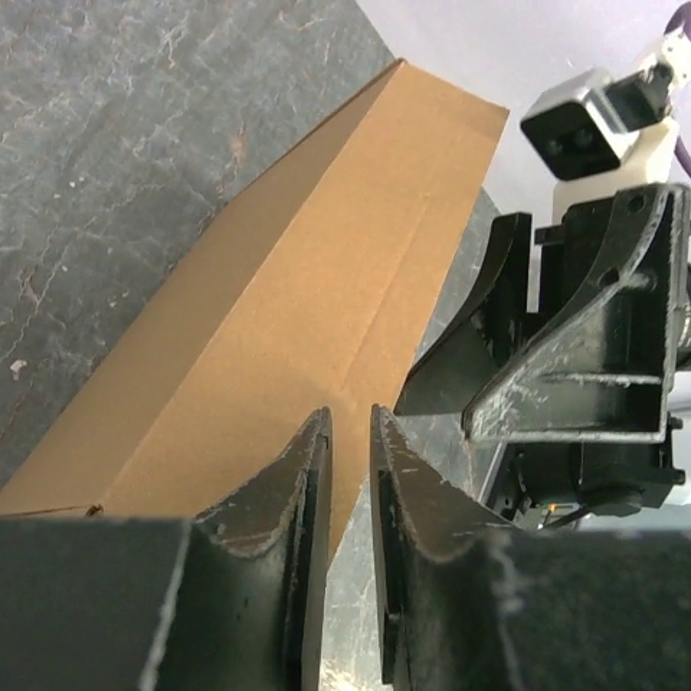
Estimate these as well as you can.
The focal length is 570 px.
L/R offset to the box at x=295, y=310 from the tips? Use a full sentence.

With respect to the gripper tips, the lateral displacement of the box at x=295, y=310 is 1.6 centimeters left.

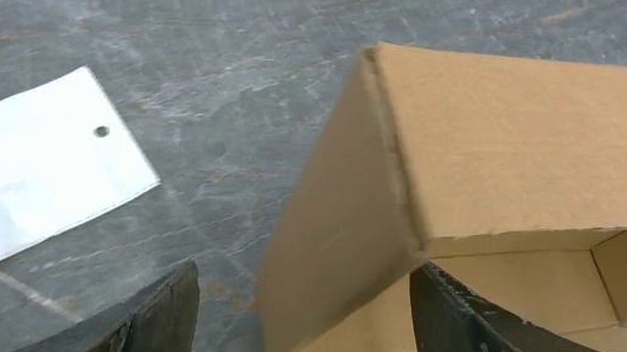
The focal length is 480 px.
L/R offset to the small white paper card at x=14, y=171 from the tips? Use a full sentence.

With respect to the gripper tips, the lateral displacement of the small white paper card at x=14, y=171 is 16.2 centimeters left.

